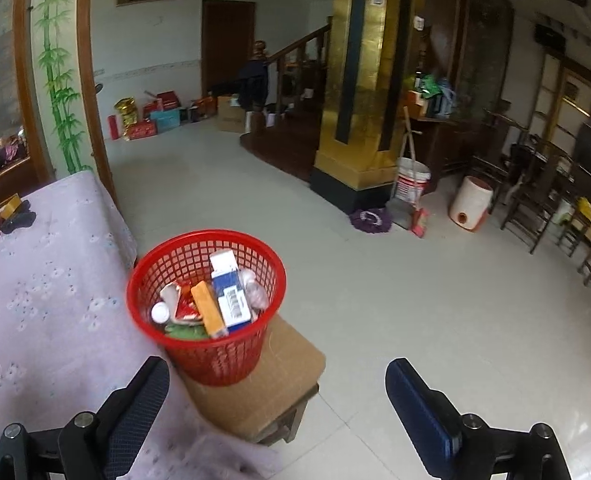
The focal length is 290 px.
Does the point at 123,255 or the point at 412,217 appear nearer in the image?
the point at 123,255

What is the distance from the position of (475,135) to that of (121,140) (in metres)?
4.82

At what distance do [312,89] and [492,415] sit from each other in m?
3.36

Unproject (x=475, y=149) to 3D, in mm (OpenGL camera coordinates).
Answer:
(2308, 1244, -3053)

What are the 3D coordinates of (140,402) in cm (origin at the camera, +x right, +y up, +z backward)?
(-5.1, -5.2, -7.3)

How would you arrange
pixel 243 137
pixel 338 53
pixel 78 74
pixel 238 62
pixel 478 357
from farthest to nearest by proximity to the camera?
pixel 238 62 > pixel 243 137 > pixel 338 53 > pixel 478 357 > pixel 78 74

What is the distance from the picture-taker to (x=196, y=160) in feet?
8.88

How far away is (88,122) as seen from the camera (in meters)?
0.83

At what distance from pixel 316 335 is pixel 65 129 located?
4.608 ft

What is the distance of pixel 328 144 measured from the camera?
1982mm

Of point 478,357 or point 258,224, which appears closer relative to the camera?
point 478,357

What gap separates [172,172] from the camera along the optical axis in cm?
247.4

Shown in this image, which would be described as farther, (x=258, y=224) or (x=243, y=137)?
(x=243, y=137)

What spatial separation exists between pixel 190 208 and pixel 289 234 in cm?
76.3

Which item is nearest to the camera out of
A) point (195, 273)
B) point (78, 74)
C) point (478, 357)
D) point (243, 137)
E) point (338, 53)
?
point (195, 273)

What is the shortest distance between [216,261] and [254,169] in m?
2.27

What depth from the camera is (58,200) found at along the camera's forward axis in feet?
1.86

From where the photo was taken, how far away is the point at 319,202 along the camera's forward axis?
214.2 cm

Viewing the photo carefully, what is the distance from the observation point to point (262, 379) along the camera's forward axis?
421 mm

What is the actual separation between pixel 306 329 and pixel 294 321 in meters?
0.07

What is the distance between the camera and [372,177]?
1.95m

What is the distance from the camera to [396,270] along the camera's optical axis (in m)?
1.59

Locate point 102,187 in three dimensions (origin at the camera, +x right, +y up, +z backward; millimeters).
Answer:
(-606, 189, -761)
